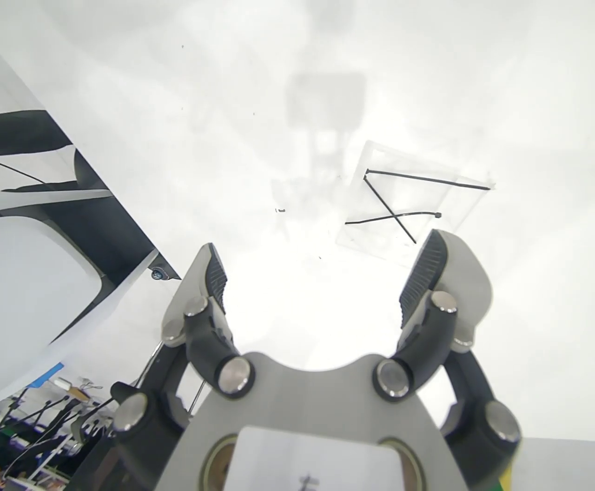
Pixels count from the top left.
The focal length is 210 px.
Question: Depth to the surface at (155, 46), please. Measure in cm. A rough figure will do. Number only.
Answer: 18

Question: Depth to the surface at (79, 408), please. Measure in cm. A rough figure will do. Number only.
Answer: 274

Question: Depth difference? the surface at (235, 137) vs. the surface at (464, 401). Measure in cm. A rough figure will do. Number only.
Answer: 14

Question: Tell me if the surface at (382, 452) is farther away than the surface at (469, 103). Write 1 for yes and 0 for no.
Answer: 0

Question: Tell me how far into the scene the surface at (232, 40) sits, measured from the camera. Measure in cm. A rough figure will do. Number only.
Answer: 17

